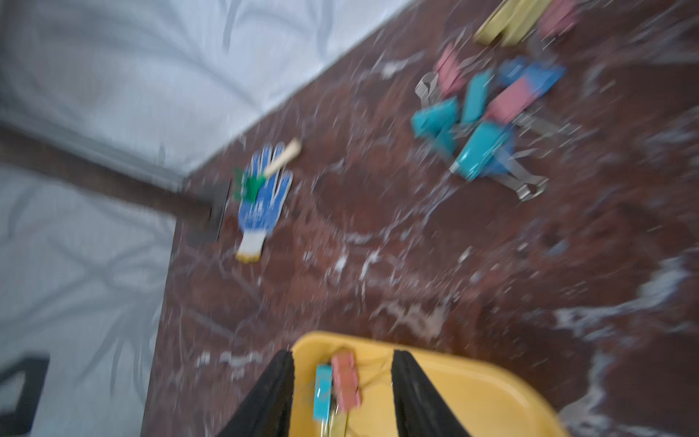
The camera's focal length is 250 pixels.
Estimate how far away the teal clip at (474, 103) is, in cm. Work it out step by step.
True size: about 5.8 cm
Opposite edges: (469, 122), (483, 71)
Size in pixels = sqrt((483 - 469)^2 + (122 - 71)^2) = 53 px
Distance from the camera = focal length * true size / size in pixels = 250 * 5.8 / 53 = 27.4 cm
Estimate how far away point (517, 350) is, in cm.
21.6
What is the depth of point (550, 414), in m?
0.152
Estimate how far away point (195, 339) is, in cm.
49.7
